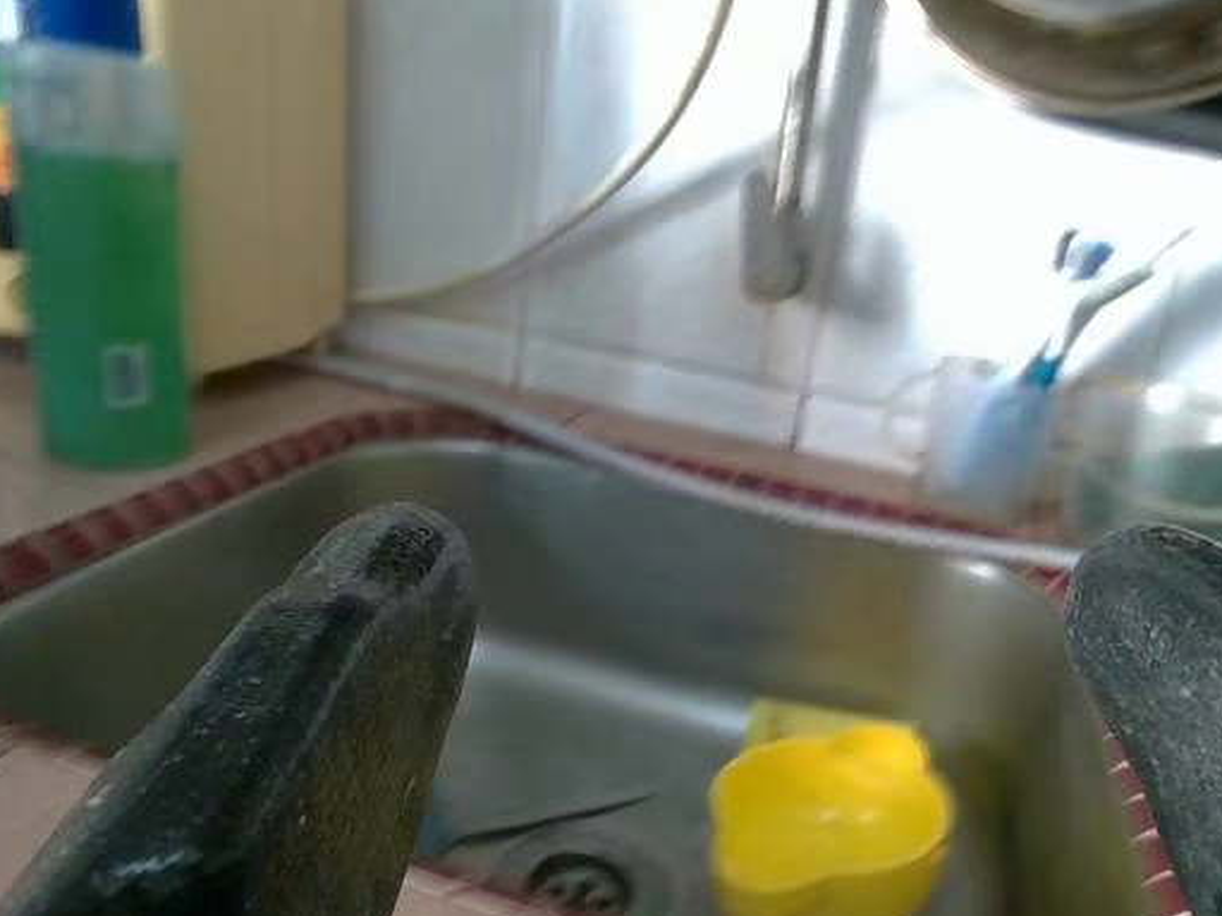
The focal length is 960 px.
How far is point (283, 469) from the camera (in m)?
0.480
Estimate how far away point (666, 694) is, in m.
0.574
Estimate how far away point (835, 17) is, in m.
0.532
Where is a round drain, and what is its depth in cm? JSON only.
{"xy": [582, 886], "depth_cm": 46.5}
